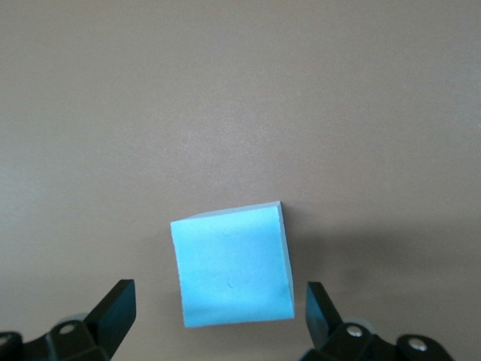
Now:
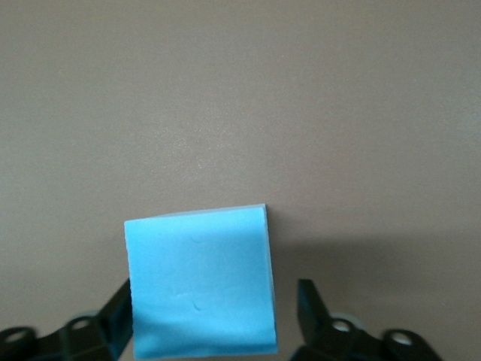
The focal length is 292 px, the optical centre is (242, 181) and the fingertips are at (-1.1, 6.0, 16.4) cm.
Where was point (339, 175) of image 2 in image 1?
[342, 173]
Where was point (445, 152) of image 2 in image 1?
[435, 148]
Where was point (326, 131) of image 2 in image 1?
[329, 136]
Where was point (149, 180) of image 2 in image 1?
[182, 186]
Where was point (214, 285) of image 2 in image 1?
[242, 268]
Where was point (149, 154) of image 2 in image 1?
[180, 164]
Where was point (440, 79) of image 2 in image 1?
[427, 83]
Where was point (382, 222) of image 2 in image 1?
[383, 212]
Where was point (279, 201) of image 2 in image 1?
[292, 198]
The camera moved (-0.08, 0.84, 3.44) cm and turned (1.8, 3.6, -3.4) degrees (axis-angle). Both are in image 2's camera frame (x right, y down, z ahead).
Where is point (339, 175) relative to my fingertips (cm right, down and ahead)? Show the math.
In image 1: (342, 173)
Lens distortion: small
Without the rotation = (342, 173) rotated by (-1.8, -3.6, 3.4) degrees = (322, 188)
Disparity in x = 322 - 339 = -17 px
Pixels from centre = 322 - 242 = 80 px
Depth = (focal length · move right - pixels from centre · move ahead) / disparity = (292 · (-0.08) - 80 · 3.44) / (-17) = (-23.36 - 275.2) / (-17) = -298.56 / (-17) = 17.6 cm
Right of the camera = (x - centre x) · depth / focal length = (339 - 242) · 17.6 / 292 = 5.8 cm
Down from the camera = (y - centre y) · depth / focal length = (175 - 181) · 17.6 / 292 = -0.4 cm
Offset = (right, down, depth) - fingertips = (5.8, -0.4, 17.6) - (-1.1, 6.0, 16.4) = (6.9, -6.4, 1.2) cm
Between the fingers? no
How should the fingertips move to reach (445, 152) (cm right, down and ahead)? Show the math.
In image 1: (435, 148)
Lens distortion: small
Without the rotation = (435, 148) rotated by (-1.8, -3.6, 3.4) degrees = (411, 169)
Disparity in x = 411 - 445 = -34 px
Pixels from centre = 411 - 242 = 169 px
Depth = (focal length · move right - pixels from centre · move ahead) / disparity = (292 · (-0.08) - 169 · 3.44) / (-34) = (-23.36 - 581.36) / (-34) = -604.72 / (-34) = 17.8 cm
Right of the camera = (x - centre x) · depth / focal length = (445 - 242) · 17.8 / 292 = 12.4 cm
Down from the camera = (y - centre y) · depth / focal length = (152 - 181) · 17.8 / 292 = -1.8 cm
Offset = (right, down, depth) - fingertips = (12.4, -1.8, 17.8) - (-1.1, 6.0, 16.4) = (13.5, -7.8, 1.4) cm
Between the fingers? no
